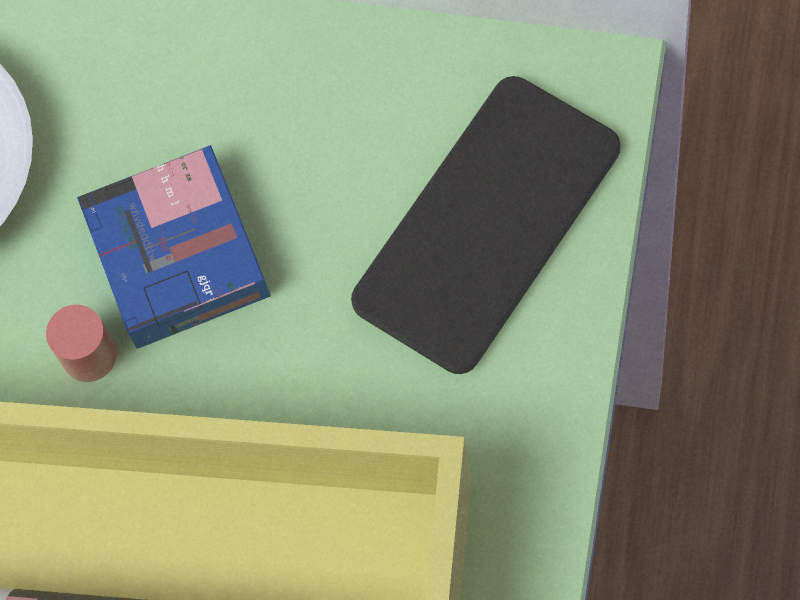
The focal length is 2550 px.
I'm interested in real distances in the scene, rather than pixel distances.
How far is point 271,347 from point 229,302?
0.031 metres

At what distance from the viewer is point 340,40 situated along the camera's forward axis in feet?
4.392

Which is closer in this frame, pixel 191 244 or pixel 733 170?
pixel 191 244

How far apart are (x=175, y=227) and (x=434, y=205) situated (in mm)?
132

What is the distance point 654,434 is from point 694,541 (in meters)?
0.089

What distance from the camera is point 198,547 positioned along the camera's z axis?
1.252 metres

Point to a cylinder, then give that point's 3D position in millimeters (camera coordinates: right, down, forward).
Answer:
(81, 343), at (-157, 21, 1254)

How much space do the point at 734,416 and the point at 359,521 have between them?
75.7cm

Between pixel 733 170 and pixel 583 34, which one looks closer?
pixel 583 34

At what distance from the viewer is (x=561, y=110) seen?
1.308 metres

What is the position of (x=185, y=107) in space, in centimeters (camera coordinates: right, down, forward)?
(-11.2, -10.1, 133.3)

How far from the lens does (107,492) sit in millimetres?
1265

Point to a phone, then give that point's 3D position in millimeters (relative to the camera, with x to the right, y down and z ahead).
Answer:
(485, 224), at (43, -38, 1290)

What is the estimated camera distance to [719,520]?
192.9 centimetres

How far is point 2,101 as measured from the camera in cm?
132.3

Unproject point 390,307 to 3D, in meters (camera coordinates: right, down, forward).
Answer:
(-0.005, 0.004, 1.280)

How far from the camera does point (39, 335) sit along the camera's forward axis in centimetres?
129.8

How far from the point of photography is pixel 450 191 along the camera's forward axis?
1.298 meters
